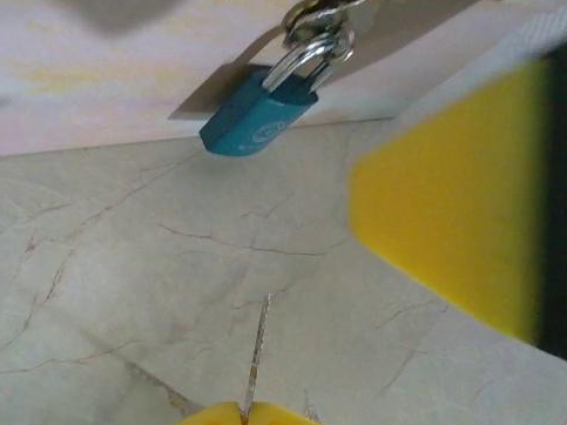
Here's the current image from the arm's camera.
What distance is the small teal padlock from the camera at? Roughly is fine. 113mm
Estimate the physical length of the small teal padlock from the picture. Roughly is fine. 42mm
